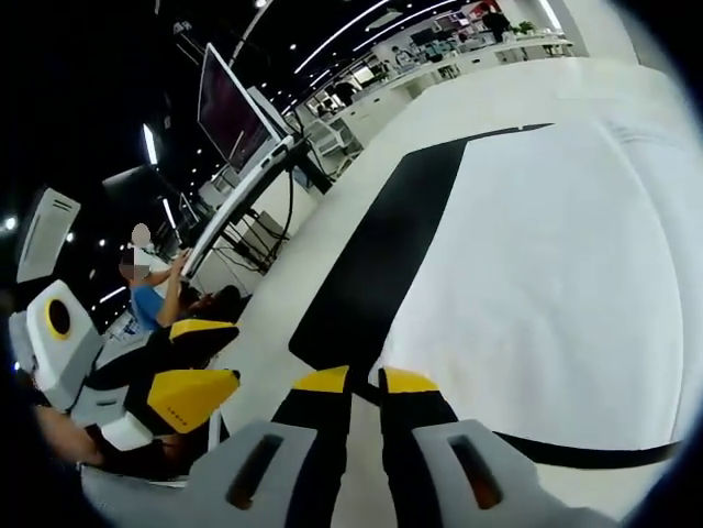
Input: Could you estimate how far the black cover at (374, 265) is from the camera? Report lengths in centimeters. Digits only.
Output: 20.8
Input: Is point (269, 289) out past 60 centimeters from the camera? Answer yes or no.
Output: no
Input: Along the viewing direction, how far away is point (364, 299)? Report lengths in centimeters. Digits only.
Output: 18.8
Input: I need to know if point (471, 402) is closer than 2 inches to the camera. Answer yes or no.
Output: no
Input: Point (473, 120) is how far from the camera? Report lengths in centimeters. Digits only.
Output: 28.2
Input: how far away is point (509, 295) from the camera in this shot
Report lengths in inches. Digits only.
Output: 4.4
